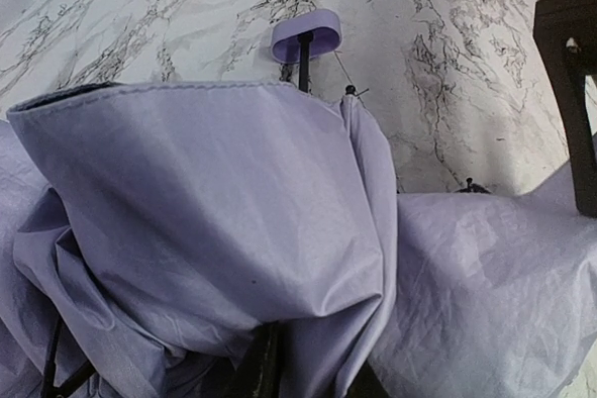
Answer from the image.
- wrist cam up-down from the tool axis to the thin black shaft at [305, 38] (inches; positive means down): -2.8
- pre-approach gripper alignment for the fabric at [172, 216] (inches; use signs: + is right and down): (-1.1, -1.9)
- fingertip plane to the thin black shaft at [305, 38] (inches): 7.1
